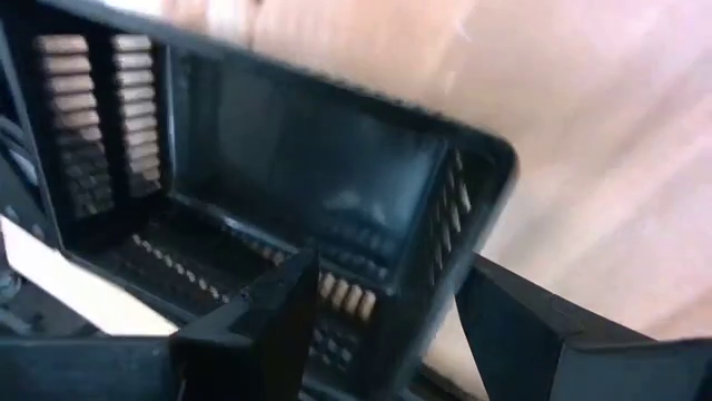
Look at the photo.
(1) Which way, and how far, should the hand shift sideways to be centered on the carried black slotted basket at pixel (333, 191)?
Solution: left: 22mm
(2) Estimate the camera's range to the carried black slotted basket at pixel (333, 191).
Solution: 169mm
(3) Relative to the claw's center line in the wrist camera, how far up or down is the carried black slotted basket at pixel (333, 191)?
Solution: up: 3mm
